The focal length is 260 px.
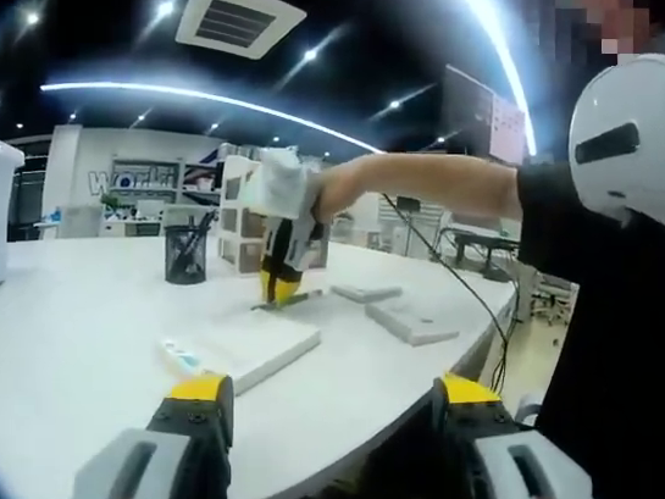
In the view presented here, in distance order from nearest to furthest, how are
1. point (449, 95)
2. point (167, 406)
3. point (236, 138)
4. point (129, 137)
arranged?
1. point (167, 406)
2. point (449, 95)
3. point (129, 137)
4. point (236, 138)

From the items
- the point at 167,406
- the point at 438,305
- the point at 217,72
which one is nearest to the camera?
the point at 167,406

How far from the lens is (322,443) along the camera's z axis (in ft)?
0.40

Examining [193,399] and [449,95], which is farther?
[449,95]

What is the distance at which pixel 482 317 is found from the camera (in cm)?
36.7

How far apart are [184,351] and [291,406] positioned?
9.8 centimetres

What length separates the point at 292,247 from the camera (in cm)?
31.6

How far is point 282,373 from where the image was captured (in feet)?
0.64

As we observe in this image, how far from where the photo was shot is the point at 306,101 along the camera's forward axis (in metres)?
3.56

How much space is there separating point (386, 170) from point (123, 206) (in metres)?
5.26

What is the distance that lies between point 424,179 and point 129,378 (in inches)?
15.09

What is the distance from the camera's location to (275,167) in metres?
0.25

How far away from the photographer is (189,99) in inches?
127.90

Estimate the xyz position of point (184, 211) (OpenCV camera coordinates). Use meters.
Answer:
(-1.230, -0.323, 1.884)

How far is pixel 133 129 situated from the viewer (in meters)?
3.60

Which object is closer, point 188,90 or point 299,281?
point 299,281

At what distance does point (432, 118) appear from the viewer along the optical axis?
3687 millimetres

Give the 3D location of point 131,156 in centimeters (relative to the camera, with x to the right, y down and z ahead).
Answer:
(-395.7, -186.3, 367.8)

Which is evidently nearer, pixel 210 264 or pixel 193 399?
pixel 193 399

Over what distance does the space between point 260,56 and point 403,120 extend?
2765 millimetres

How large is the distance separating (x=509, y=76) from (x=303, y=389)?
2973 millimetres

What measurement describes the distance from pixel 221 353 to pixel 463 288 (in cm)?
55.6

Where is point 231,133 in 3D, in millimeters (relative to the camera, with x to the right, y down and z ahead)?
(-2199, -2535, 4904)
